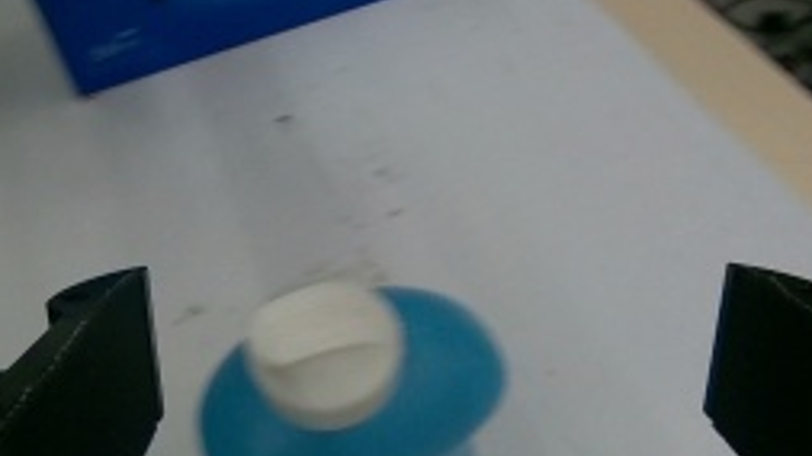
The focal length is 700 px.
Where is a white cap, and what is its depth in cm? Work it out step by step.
Position in the image: (322, 332)
Opposite edges: (248, 356), (399, 356)
Size in the image = 399 − 248 = 151 px
True size ≈ 3.0 cm
Distance = focal length × true size ÷ size in the image = 700 × 3.0 ÷ 151 = 13.9 cm
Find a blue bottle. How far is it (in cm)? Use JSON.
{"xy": [351, 396], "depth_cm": 14.0}
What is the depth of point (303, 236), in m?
0.397
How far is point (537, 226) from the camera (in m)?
0.397
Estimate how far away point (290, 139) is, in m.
0.438
